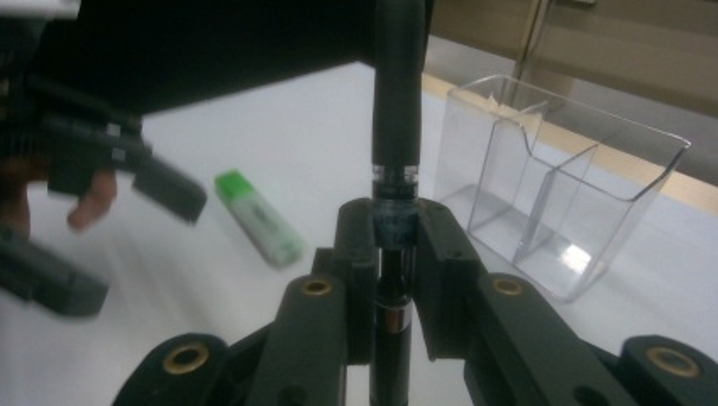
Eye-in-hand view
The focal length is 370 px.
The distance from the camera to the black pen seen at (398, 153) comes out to 8.1 cm.
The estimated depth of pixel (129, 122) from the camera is 21.0 cm.
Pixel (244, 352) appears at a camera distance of 6.3 cm.
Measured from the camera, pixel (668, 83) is 132.1 cm away.
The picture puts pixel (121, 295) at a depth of 24.0 cm.
